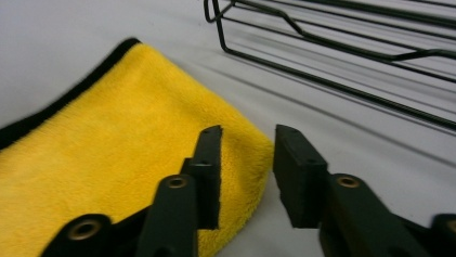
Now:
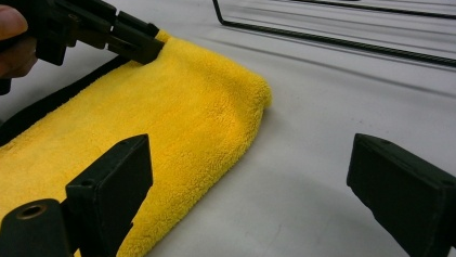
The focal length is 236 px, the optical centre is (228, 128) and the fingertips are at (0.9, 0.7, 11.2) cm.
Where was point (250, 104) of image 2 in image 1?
[253, 171]
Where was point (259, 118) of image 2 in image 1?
[263, 188]
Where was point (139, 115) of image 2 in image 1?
[119, 163]
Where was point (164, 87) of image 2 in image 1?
[152, 128]
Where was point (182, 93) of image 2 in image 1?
[173, 140]
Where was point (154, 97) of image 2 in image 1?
[139, 140]
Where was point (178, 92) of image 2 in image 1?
[168, 138]
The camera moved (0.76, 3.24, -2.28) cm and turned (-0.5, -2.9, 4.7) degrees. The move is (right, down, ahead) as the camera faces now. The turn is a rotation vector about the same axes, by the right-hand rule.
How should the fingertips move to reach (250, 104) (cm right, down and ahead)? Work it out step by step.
Same point in image 1: (253, 171)
Lens distortion: small
Corrected for the turn = (253, 171) rotated by (0.5, 2.9, -4.7) degrees = (268, 166)
Parallax in y = 166 - 104 = 62 px
Pixels from centre = 166 - 128 = 38 px
Depth = (focal length * move down - pixels from centre * move ahead) / parallax = (236 * 3.24 - 38 * (-2.28)) / 62 = (764.64 - (-86.64)) / 62 = 851.28 / 62 = 13.7 cm
Right of the camera = (x - centre x) * depth / focal length = (250 - 228) * 13.7 / 236 = 1.3 cm
Down from the camera = (y - centre y) * depth / focal length = (104 - 128) * 13.7 / 236 = -1.4 cm
Offset = (right, down, depth) - fingertips = (1.3, -1.4, 13.7) - (0.9, 0.7, 11.2) = (0.4, -2.1, 2.5) cm
Between the fingers? no
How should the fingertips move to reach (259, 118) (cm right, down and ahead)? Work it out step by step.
Same point in image 1: (263, 188)
Lens distortion: small
Corrected for the turn = (263, 188) rotated by (0.5, 2.9, -4.7) degrees = (280, 183)
Parallax in y = 183 - 118 = 65 px
Pixels from centre = 183 - 128 = 55 px
Depth = (focal length * move down - pixels from centre * move ahead) / parallax = (236 * 3.24 - 55 * (-2.28)) / 65 = (764.64 - (-125.4)) / 65 = 890.04 / 65 = 13.7 cm
Right of the camera = (x - centre x) * depth / focal length = (259 - 228) * 13.7 / 236 = 1.8 cm
Down from the camera = (y - centre y) * depth / focal length = (118 - 128) * 13.7 / 236 = -0.6 cm
Offset = (right, down, depth) - fingertips = (1.8, -0.6, 13.7) - (0.9, 0.7, 11.2) = (0.9, -1.3, 2.5) cm
Between the fingers? no
